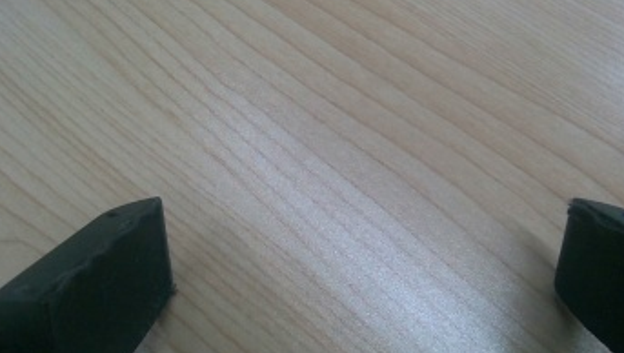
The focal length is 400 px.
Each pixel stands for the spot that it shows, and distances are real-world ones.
**Question:** distance from point 546,246 to point 468,124? A rough figure will do.
**Answer:** 4 cm

**Question:** Camera-wise, point 106,322 or point 11,219, which is closer?
**Answer:** point 106,322

**Question:** How much distance separates the camera from point 417,219? A rough figure will do.
**Answer:** 10 cm

